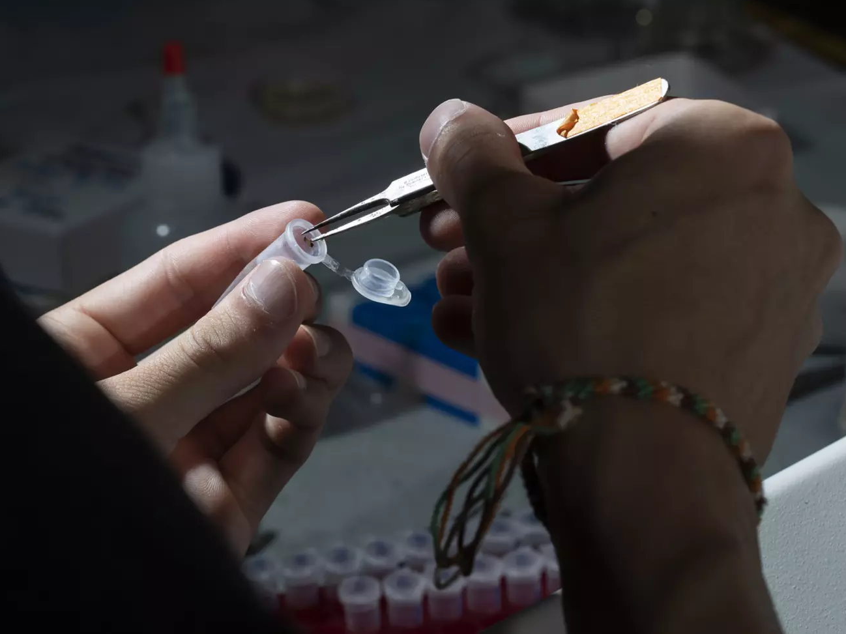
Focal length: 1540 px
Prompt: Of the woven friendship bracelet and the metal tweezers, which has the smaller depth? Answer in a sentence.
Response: The woven friendship bracelet is nearer.

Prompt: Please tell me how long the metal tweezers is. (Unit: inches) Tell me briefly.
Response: Around 4.3 inches long.

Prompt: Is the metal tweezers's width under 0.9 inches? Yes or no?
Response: Yes.

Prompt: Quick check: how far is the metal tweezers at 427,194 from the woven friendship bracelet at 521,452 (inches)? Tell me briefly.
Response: About 3.7 inches, straight-line.

